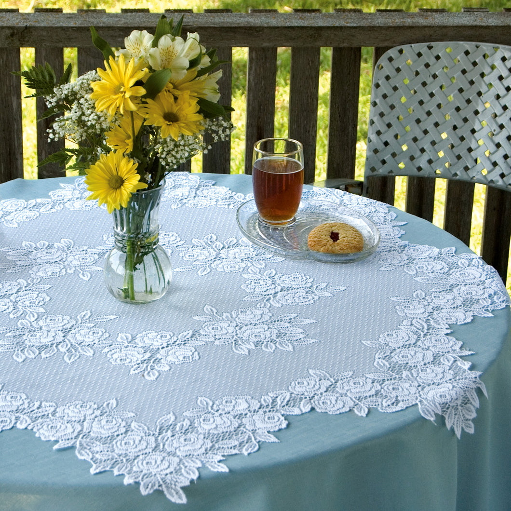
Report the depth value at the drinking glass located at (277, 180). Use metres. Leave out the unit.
1.608

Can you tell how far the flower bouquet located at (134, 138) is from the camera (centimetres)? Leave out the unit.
131.2

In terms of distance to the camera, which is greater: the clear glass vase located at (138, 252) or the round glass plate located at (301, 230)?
round glass plate

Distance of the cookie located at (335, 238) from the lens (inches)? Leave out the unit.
62.4

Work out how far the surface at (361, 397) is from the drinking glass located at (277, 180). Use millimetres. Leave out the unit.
430

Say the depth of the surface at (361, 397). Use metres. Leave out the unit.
1.288

